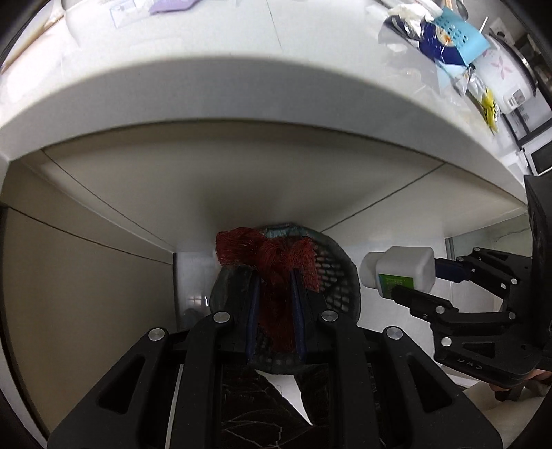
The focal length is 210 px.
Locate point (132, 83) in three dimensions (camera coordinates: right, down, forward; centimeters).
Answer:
(-5.8, -5.9, 5.8)

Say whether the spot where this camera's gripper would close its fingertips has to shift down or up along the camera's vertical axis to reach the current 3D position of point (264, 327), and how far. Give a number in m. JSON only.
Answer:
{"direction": "down", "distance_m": 0.024}

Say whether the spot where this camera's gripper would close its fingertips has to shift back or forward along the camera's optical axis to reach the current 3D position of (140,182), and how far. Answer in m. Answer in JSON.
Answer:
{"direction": "forward", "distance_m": 0.051}

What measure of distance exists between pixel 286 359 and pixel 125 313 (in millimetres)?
323

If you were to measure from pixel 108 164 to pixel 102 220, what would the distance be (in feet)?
0.626

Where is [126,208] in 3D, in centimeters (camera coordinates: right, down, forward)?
(-20.8, -2.6, 24.7)

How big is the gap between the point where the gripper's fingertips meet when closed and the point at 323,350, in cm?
7.0

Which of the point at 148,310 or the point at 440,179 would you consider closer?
the point at 440,179

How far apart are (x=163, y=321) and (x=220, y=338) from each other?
1.980 ft

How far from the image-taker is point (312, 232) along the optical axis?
39.2 centimetres

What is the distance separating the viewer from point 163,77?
0.198 feet

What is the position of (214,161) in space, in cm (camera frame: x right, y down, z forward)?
(-4.9, -5.4, 16.4)

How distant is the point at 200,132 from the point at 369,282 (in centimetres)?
18.3

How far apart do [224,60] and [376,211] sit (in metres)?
0.354

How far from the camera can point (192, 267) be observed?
0.752 m

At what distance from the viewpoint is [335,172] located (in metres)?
0.201

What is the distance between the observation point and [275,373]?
0.331 meters

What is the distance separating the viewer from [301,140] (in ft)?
0.475

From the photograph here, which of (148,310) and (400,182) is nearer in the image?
(400,182)

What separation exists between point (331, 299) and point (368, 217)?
0.663 ft

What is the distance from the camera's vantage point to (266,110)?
9.0cm

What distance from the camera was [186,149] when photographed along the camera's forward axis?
14.1 cm

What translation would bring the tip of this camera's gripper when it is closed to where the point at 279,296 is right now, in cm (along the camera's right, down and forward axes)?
(0.4, 0.5, -1.4)

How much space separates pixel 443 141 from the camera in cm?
10.4

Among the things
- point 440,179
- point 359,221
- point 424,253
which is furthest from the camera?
point 359,221

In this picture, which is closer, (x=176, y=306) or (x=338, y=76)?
(x=338, y=76)

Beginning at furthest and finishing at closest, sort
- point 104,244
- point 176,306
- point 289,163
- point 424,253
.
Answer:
point 176,306 → point 104,244 → point 289,163 → point 424,253
